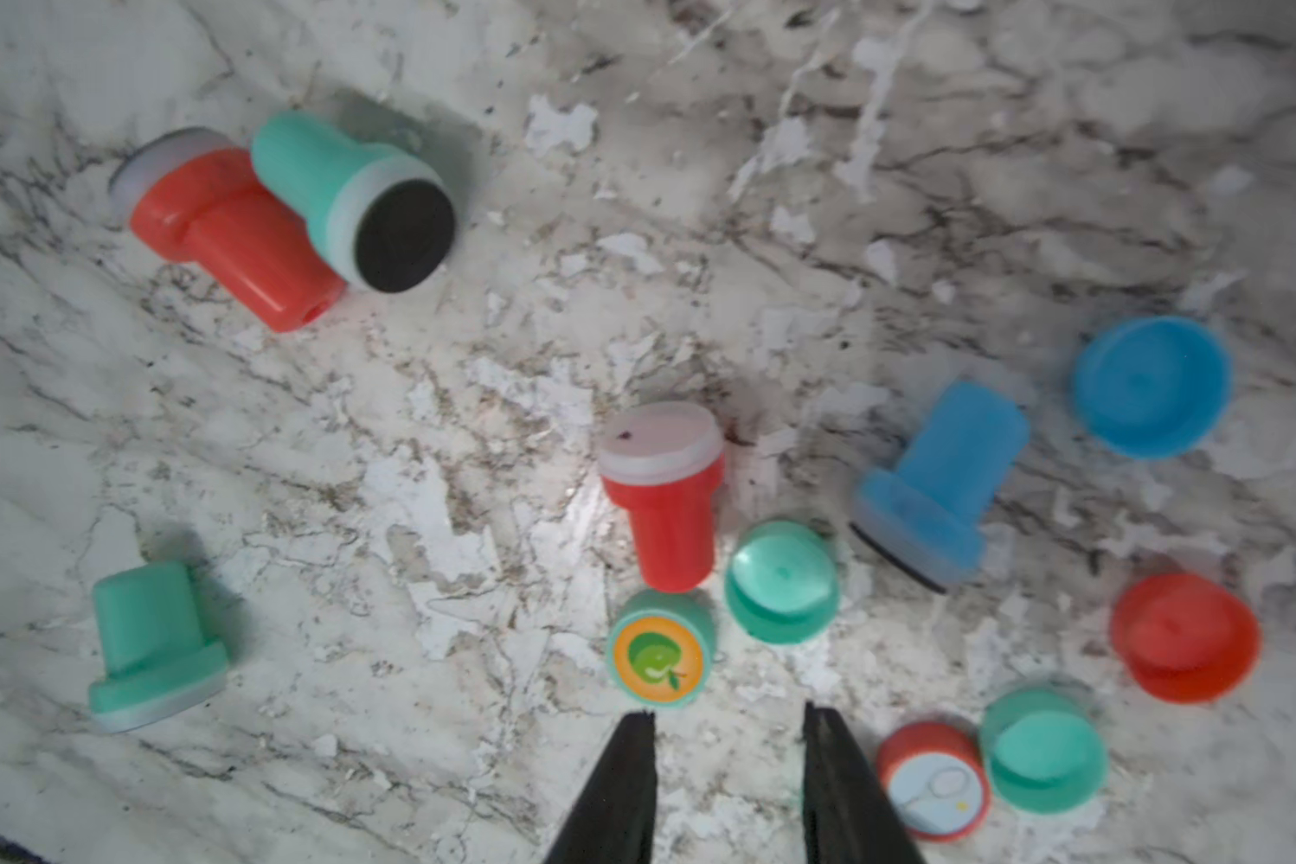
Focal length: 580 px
What distance separates the teal cap at pixel (1042,744) from the camera?
=> ~5.4 in.
How wide should I open the fingers to get around the teal cap at pixel (1042,744)?
=> ~1.0 in.
Give the depth of the blue cap at pixel (1151,376) relative to the camera.
=> ~4.7 in.
